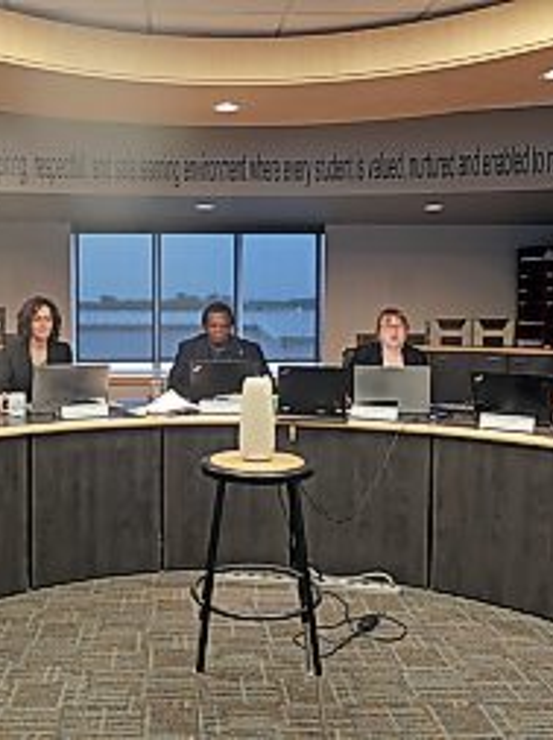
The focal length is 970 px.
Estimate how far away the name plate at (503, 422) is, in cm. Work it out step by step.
Endpoints: (478, 420), (536, 424)
Real span ~ 26.9 cm
Span in pixels = sqrt((536 - 478)**2 + (424 - 420)**2) = 58 px
Distance = focal length * real span / span in pixels = 970 * 26.9 / 58 = 449.9 cm
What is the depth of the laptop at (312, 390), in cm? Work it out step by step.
Endpoints: (276, 390), (348, 390)
Real span ~ 35.8 cm
Span in pixels = 348 - 276 = 72 px
Distance = focal length * real span / span in pixels = 970 * 35.8 / 72 = 482.3 cm
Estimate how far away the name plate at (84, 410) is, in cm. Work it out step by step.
Endpoints: (59, 413), (109, 408)
Real span ~ 25.3 cm
Span in pixels = sqrt((109 - 59)**2 + (413 - 408)**2) = 50 px
Distance = focal length * real span / span in pixels = 970 * 25.3 / 50 = 490.8 cm
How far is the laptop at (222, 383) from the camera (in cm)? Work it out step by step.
Endpoints: (189, 384), (265, 367)
Real span ~ 41.8 cm
Span in pixels = sqrt((265 - 189)**2 + (384 - 367)**2) = 78 px
Distance = focal length * real span / span in pixels = 970 * 41.8 / 78 = 519.8 cm
